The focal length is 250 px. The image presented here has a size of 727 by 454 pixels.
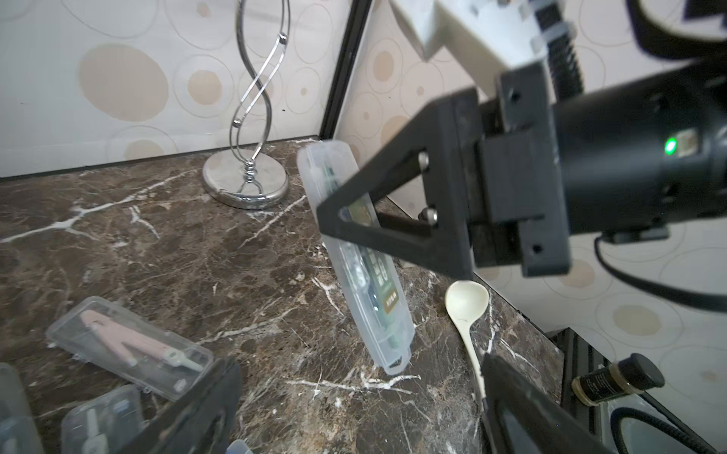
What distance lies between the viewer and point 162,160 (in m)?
0.435

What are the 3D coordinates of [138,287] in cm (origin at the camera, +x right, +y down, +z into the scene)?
(-25.6, 6.5, 29.2)

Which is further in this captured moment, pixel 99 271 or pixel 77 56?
pixel 77 56

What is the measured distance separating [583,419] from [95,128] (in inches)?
33.19

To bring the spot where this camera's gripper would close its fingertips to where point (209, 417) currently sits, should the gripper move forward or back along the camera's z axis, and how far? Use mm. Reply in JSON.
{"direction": "back", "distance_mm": 20}

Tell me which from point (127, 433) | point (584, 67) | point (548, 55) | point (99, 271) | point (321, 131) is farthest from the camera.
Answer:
point (321, 131)

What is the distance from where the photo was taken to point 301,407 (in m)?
0.269

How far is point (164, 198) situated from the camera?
1.262 feet

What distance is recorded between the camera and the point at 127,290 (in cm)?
28.6

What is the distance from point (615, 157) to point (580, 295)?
1.770 feet

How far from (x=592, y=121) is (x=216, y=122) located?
1.922 feet

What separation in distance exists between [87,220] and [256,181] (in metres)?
0.217

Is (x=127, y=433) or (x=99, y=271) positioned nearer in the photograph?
(x=127, y=433)

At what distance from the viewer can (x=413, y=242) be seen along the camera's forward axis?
109 millimetres

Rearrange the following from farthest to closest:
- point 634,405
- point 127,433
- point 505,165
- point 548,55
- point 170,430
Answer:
point 634,405
point 127,433
point 548,55
point 505,165
point 170,430

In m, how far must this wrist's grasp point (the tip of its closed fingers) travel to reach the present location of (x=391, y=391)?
0.260

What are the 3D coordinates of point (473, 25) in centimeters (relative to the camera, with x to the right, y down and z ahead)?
(5.1, -8.5, 11.5)

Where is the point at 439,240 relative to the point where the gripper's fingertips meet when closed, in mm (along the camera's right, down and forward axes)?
(31, -45, 5)

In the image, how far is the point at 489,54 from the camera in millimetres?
115

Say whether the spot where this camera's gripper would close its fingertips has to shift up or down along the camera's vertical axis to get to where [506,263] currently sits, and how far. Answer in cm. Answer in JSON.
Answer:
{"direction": "up", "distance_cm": 3.6}

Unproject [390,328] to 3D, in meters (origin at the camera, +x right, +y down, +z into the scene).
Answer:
(0.018, 0.058, 0.154)

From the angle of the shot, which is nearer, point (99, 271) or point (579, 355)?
point (99, 271)

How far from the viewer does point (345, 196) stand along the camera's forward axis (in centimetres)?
12.6

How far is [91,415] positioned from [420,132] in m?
0.326

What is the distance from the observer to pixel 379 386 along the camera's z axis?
311 millimetres

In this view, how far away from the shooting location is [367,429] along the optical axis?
0.907 ft

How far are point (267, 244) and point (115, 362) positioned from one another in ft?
0.663
